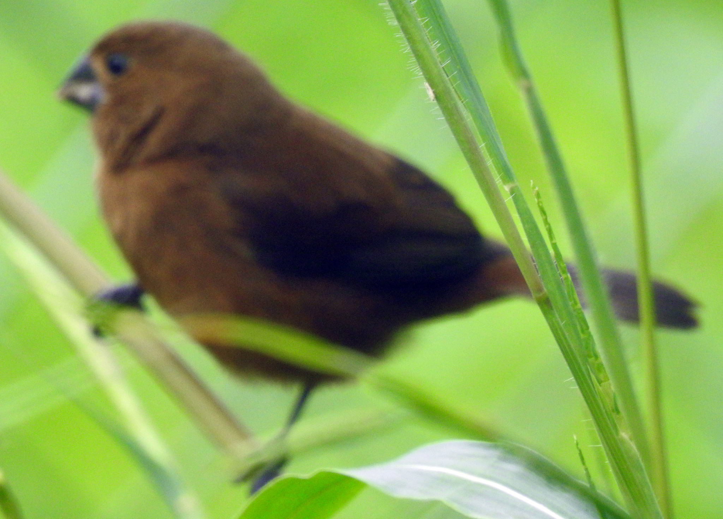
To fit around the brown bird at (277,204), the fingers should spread 4.5 cm.
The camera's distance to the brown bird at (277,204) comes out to 21.4 cm.
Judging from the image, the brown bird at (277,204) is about 11.8 cm long.
